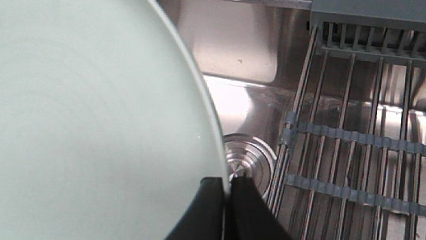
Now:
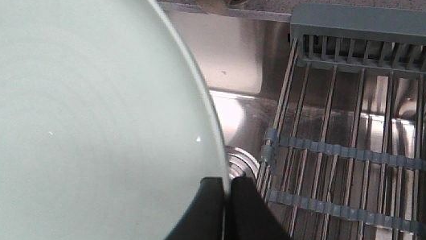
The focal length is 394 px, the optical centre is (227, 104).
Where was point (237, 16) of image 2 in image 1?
[257, 3]
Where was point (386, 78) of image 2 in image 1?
[403, 68]
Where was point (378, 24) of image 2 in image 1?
[399, 12]
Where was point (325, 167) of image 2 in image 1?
[342, 153]
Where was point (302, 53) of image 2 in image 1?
[321, 41]
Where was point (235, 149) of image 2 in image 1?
[249, 137]
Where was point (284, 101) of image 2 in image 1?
[302, 88]
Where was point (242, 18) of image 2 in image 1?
[262, 5]
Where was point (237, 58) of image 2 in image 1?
[254, 46]
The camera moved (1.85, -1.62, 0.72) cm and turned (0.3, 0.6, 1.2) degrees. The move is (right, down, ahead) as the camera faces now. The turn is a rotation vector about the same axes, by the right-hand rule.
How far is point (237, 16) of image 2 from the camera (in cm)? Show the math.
Match in image 1: (257, 3)
Lens distortion: small
With the camera's turn undone = (257, 3) rotated by (-0.3, -0.6, -1.2) degrees = (251, 5)
Disparity in x = 251 - 237 = 14 px
Pixels from centre = 251 - 227 = 24 px
Depth = (focal length * move right - pixels from centre * move ahead) / disparity = (394 * 1.85 - 24 * 0.72) / 14 = (728.9 - 17.28) / 14 = 711.62 / 14 = 50.8 cm
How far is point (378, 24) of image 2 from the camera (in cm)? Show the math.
Match in image 1: (399, 12)
Lens distortion: small
With the camera's turn undone = (399, 12) rotated by (-0.3, -0.6, -1.2) degrees = (392, 11)
Disparity in x = 392 - 378 = 14 px
Pixels from centre = 392 - 227 = 165 px
Depth = (focal length * move right - pixels from centre * move ahead) / disparity = (394 * 1.85 - 165 * 0.72) / 14 = (728.9 - 118.8) / 14 = 610.1 / 14 = 43.6 cm
